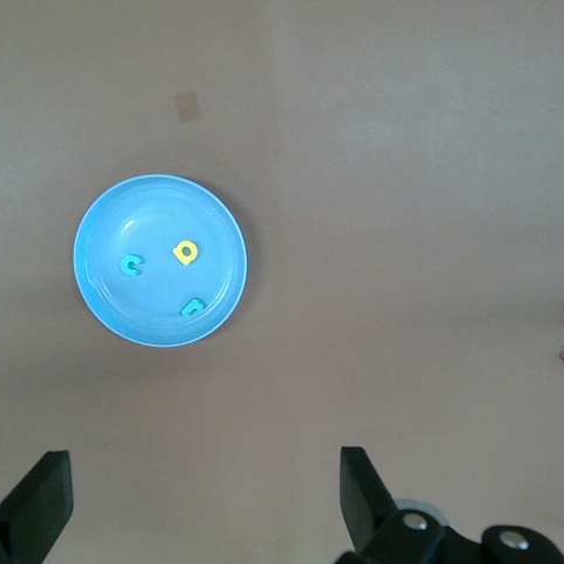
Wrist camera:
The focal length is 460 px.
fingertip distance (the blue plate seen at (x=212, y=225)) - 383 mm.
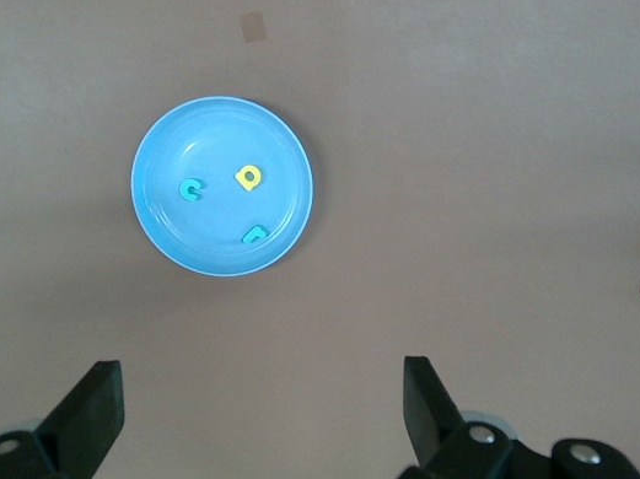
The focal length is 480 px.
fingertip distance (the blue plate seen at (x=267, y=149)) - 377 mm.
